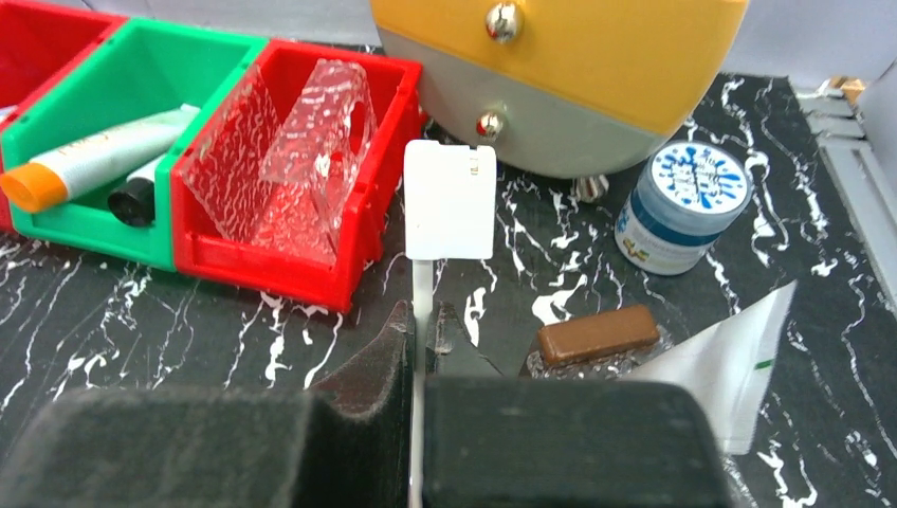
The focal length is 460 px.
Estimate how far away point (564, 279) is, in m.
0.33
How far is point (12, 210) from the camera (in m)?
0.30
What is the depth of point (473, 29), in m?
0.28
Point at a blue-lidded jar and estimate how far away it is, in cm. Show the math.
Position in the image: (693, 191)
Edge pixels: (630, 259), (725, 151)
Span in pixels = sqrt((725 - 630)**2 + (259 - 151)**2) = 144 px
Real span ~ 9.2 cm
Depth = focal length * real span / span in pixels = 460 * 9.2 / 144 = 29.4 cm
